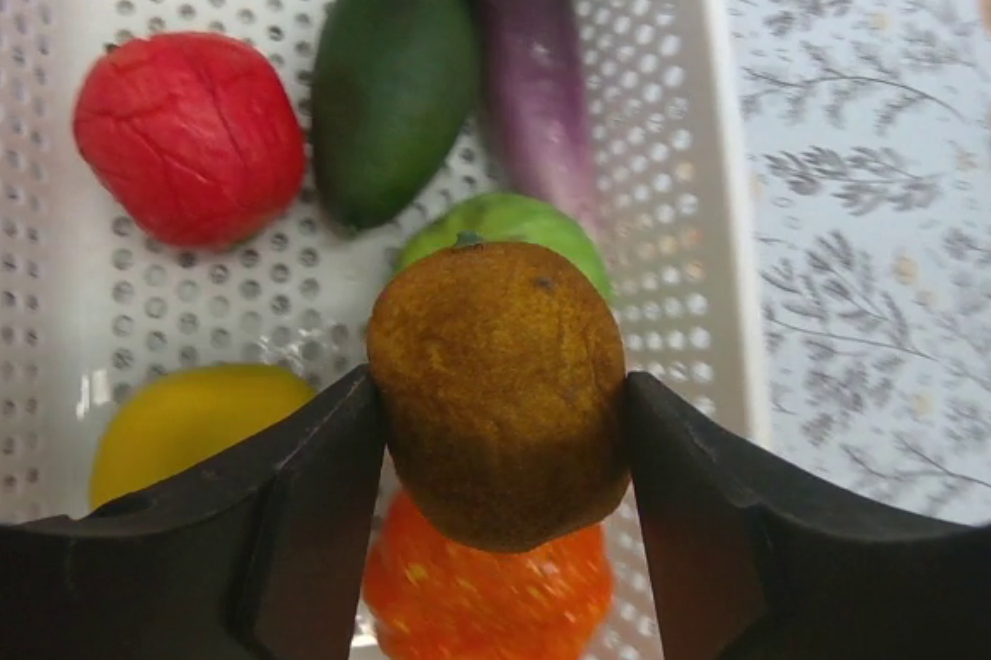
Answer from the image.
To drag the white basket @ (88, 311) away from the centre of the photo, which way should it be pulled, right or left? left
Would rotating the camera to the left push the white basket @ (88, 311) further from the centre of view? no
